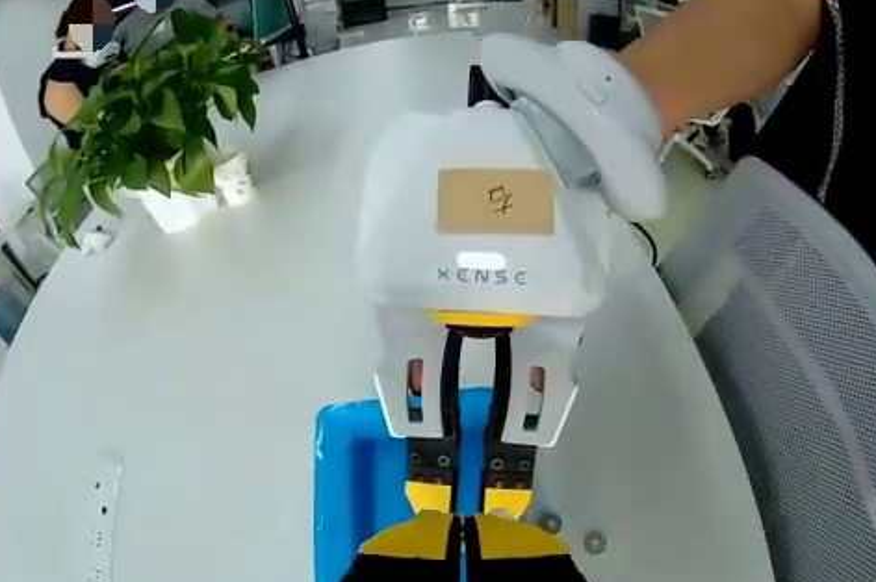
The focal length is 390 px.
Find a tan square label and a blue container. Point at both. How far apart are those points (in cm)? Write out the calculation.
Tan square label: at (496, 202), depth: about 7.8 cm
Blue container: at (360, 499), depth: about 25.1 cm
Gap in the image plane: about 16.1 cm
Depth gap = 25.1 - 7.8 = 17.3 cm
Straight-line distance = sqrt(gap in the image plane^2 + depth gap^2) = sqrt(16.1^2 + 17.3^2) = 23.6 cm
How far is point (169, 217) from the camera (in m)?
0.47
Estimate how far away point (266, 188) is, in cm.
52.7
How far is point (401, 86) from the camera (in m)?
0.77
